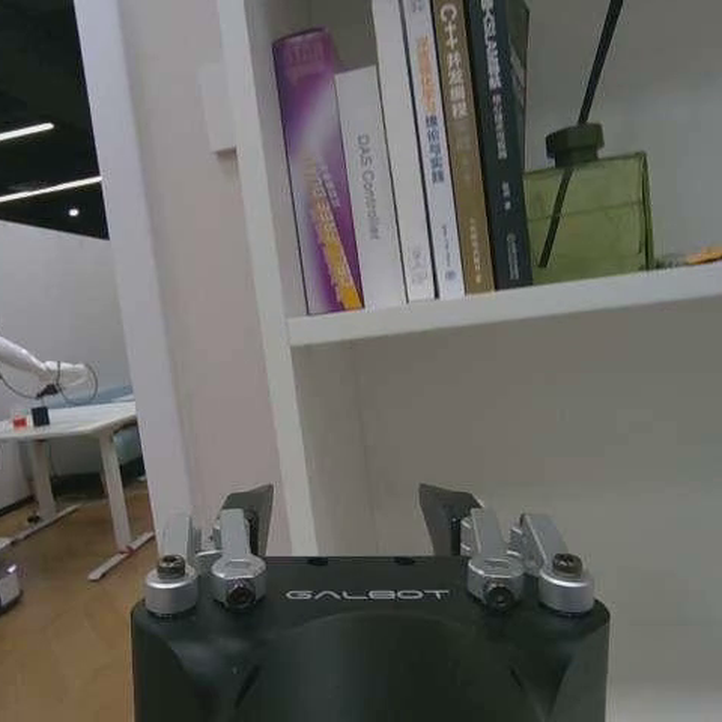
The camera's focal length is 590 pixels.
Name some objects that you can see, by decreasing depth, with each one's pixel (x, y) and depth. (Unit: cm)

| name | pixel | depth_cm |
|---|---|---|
| green glass bottle | [605, 227] | 44.0 |
| purple book | [306, 62] | 42.4 |
| white book | [364, 137] | 42.0 |
| white book | [393, 69] | 40.6 |
| white book | [418, 21] | 39.9 |
| brown book | [450, 20] | 39.4 |
| black book | [498, 29] | 39.0 |

